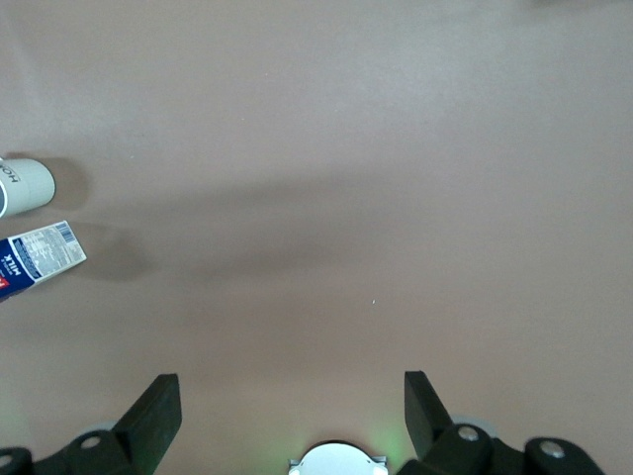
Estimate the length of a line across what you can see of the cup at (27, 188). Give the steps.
True span ≈ 8.1 cm
Edge pixels: (27, 158), (27, 210)
Span in the image = 210 − 158 = 52 px
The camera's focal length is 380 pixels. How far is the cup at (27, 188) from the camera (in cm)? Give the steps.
Distance from the camera = focal length × true span ÷ span in the image = 380 × 8.1 ÷ 52 = 59.2 cm
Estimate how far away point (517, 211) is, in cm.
55.9
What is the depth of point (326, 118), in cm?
54.8
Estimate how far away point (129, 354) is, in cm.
69.8
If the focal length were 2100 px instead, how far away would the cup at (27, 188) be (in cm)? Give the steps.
Distance from the camera = focal length × true span ÷ span in the image = 2100 × 8.1 ÷ 52 = 327.1 cm
